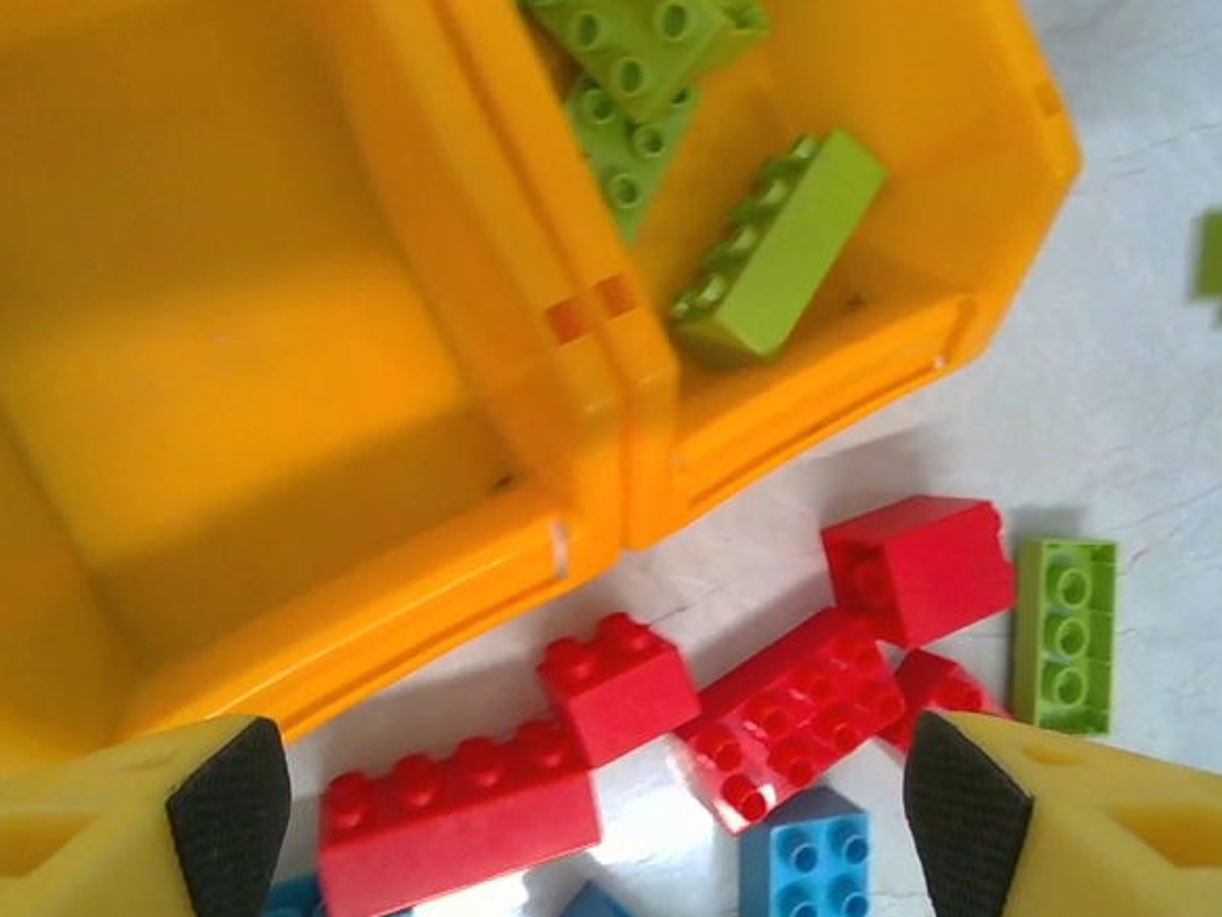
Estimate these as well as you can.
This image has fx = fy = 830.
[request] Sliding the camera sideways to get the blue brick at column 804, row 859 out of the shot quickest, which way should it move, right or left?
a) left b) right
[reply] a
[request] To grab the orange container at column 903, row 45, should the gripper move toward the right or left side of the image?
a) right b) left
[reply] a
